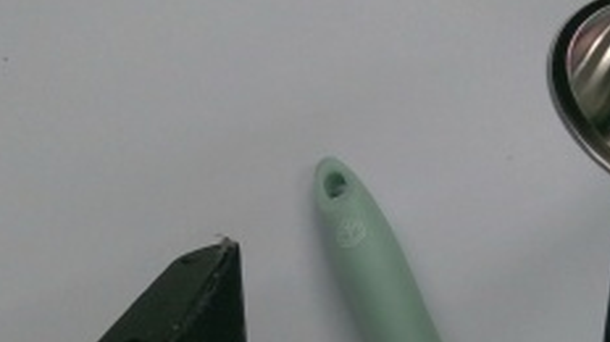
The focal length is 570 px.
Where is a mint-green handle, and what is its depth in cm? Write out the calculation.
Location: (366, 256)
Edge pixels: (360, 325), (422, 297)
Apparent span = sqrt((422 - 360)^2 + (325 - 297)^2) = 68 px
Actual span ≈ 2.3 cm
Distance = focal length * actual span / apparent span = 570 * 2.3 / 68 = 19.3 cm
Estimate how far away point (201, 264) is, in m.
0.092
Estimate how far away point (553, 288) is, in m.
0.219
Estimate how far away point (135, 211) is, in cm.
23.1
